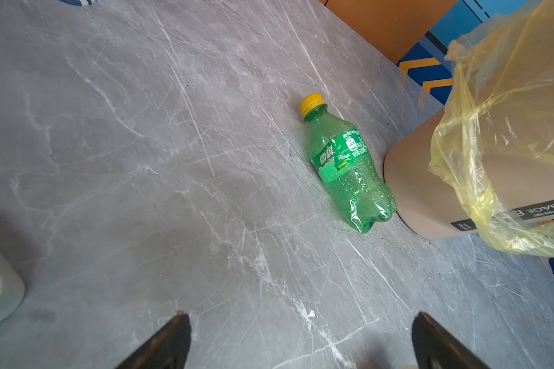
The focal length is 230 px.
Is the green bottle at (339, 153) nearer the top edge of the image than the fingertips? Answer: yes
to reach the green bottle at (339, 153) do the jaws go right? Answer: yes
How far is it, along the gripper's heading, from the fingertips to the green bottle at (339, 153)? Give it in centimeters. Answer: about 17.7 centimeters
